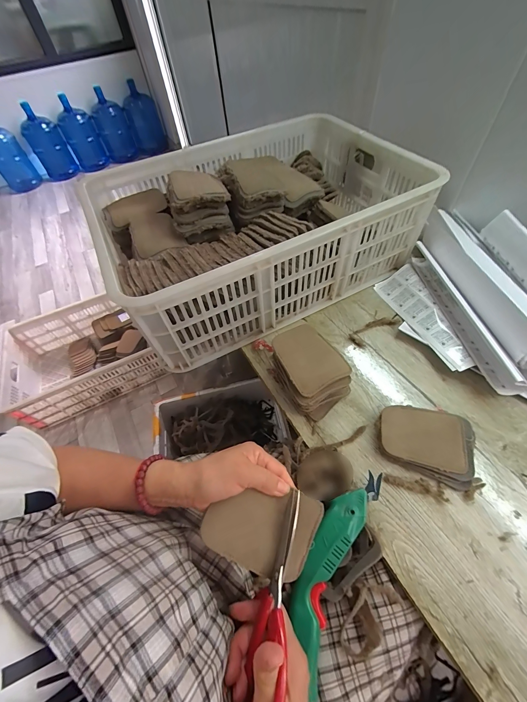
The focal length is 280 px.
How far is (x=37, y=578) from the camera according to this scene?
0.17 metres

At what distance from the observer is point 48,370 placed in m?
1.31

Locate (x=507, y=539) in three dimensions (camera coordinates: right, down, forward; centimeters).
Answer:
(31.5, 24.4, 35.8)

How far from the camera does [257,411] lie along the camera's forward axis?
102.5cm

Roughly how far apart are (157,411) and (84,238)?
6.604 ft

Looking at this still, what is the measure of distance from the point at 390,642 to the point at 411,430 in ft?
0.82

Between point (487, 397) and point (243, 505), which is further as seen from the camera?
point (487, 397)

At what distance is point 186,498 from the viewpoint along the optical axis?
11.50 inches

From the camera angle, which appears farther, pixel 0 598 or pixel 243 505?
pixel 243 505

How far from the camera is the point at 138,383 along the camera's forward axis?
116.3 cm

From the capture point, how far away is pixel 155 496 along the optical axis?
0.30m

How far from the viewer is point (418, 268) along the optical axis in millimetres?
640

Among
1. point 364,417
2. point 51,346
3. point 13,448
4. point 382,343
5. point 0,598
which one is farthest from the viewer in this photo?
point 51,346

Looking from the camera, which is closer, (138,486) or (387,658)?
(138,486)

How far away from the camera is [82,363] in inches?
49.47

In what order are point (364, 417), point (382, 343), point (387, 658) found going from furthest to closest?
point (382, 343) > point (364, 417) > point (387, 658)

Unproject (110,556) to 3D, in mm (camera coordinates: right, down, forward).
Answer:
(-117, 157, 212)

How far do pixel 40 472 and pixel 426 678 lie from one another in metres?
0.97

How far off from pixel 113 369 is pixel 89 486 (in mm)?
844

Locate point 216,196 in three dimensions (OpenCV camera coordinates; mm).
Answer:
(-85, -277, 498)

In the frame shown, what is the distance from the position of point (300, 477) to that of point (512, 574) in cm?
27.4

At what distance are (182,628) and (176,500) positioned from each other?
0.11 m

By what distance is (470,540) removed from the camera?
1.178 feet
